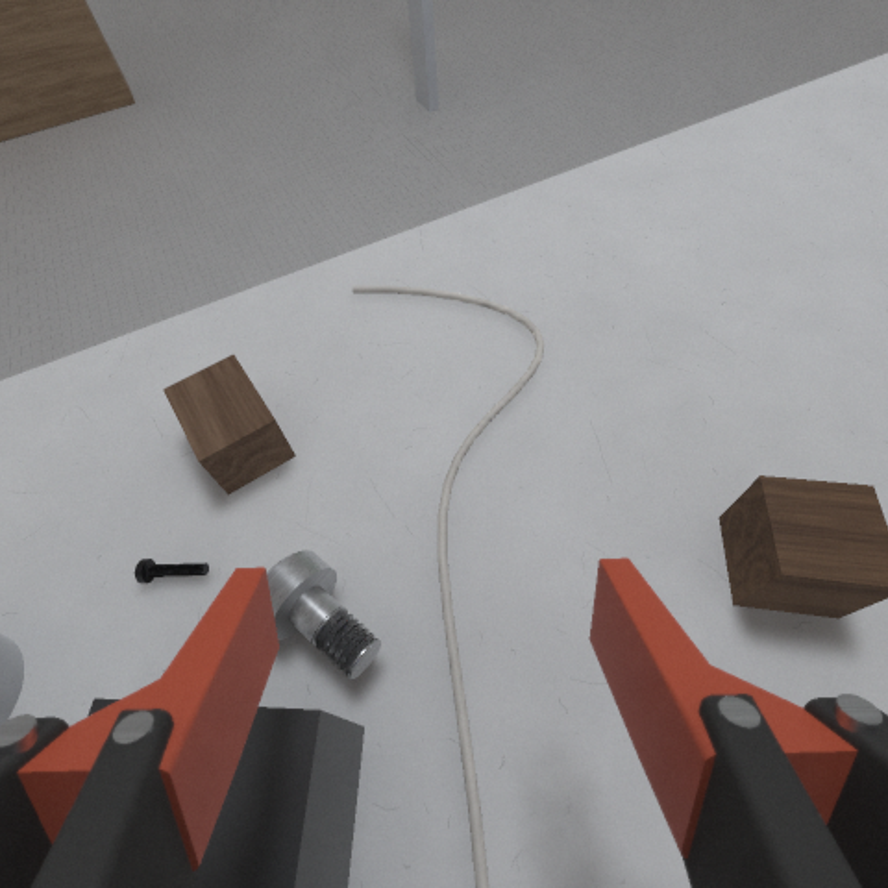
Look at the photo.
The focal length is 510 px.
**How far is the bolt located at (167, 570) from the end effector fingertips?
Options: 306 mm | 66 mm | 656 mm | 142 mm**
142 mm

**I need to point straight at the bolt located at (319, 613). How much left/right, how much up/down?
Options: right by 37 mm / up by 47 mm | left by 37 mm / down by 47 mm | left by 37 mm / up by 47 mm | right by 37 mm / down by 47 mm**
left by 37 mm / down by 47 mm

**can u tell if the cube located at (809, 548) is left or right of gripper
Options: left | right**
right

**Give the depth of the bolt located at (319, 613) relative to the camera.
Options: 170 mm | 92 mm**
170 mm

